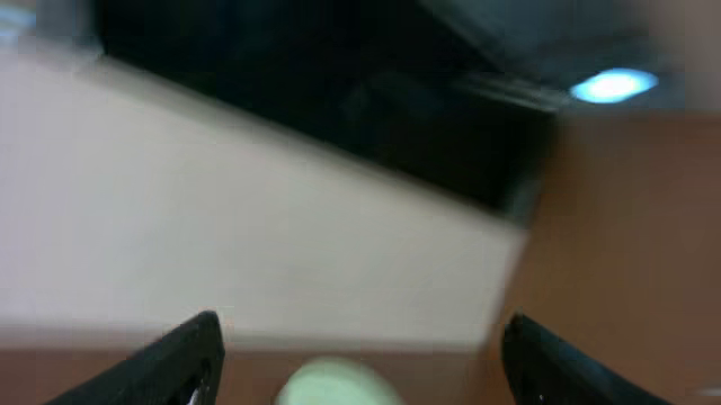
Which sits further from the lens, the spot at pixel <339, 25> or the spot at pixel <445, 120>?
spot at pixel <445, 120>
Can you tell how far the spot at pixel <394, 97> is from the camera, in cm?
77.1
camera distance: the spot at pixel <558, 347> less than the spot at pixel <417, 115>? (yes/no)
yes
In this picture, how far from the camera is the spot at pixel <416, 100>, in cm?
79.0
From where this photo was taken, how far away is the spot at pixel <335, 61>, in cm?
70.8
